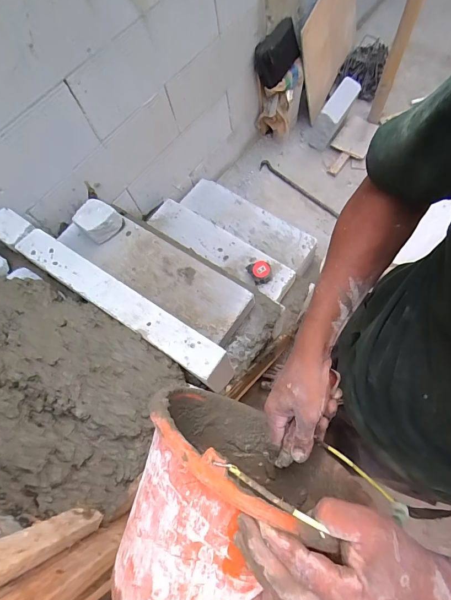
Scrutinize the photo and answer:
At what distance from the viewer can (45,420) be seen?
731mm

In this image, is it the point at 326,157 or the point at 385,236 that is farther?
the point at 326,157

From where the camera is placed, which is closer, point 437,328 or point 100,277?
point 437,328

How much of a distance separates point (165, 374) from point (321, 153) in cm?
149.8

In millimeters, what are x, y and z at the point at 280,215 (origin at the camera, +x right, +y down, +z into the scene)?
(289, -423, 1696)

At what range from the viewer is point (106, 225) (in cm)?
106.4

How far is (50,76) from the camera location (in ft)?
3.21

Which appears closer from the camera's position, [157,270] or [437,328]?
[437,328]

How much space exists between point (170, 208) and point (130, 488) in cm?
109.9

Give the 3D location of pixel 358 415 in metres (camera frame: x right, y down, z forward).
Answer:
(0.207, 0.178, 0.502)

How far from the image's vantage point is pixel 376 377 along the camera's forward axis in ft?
1.39

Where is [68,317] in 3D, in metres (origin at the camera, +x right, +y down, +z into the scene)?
(-0.354, 0.042, 0.838)

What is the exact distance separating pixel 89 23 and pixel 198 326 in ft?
2.86

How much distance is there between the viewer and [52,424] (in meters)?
0.73

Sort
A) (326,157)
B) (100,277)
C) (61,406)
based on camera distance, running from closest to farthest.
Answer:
(61,406) < (100,277) < (326,157)

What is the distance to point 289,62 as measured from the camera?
5.119 feet

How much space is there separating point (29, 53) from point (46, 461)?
0.95m

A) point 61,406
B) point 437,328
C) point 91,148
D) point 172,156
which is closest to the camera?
point 437,328

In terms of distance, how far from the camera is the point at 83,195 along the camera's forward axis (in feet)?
4.05

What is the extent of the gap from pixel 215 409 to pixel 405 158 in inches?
16.18

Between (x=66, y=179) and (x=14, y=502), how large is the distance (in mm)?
943

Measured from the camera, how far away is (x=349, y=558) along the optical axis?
25.0cm

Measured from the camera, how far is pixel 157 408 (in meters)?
0.37
